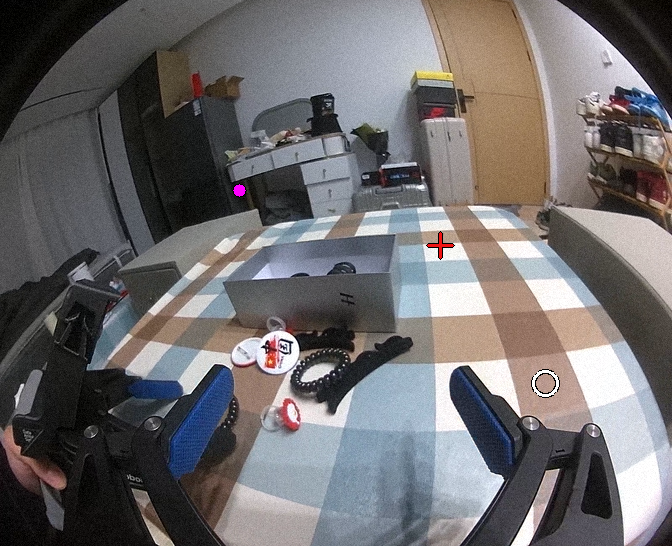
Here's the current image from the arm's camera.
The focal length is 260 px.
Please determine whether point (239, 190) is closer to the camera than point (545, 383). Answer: no
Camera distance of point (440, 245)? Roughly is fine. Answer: Roughly 16 inches from the viewpoint.
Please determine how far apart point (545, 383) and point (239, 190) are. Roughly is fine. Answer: Straight line: 92 inches.
